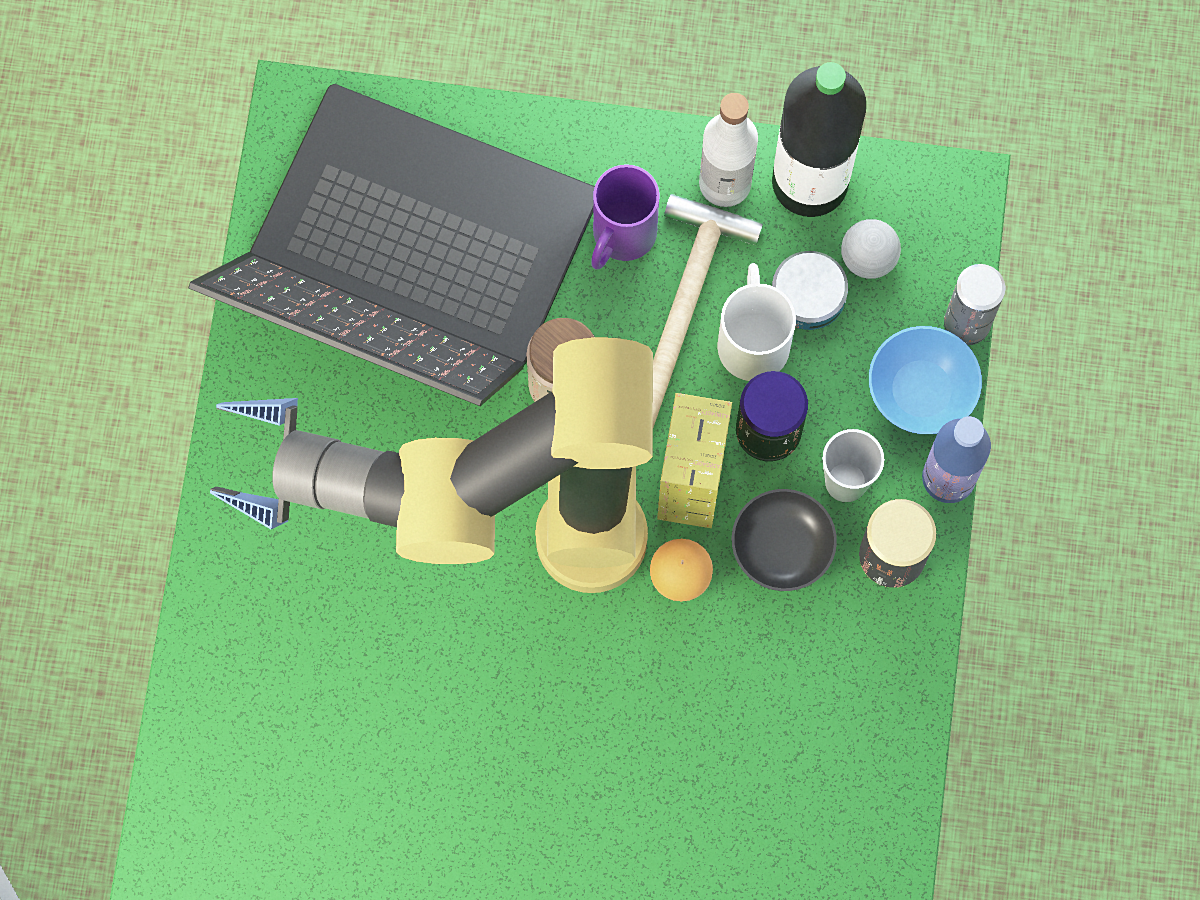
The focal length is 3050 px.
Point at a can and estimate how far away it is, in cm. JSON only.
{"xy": [897, 543], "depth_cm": 325.9}
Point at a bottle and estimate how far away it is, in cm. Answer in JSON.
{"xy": [956, 460], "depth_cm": 324.5}
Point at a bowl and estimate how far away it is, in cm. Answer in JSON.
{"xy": [924, 379], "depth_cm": 341.9}
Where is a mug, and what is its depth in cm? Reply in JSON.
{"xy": [624, 214], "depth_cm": 347.1}
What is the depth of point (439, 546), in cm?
289.5
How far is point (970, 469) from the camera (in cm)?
325.5
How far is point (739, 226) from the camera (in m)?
3.44
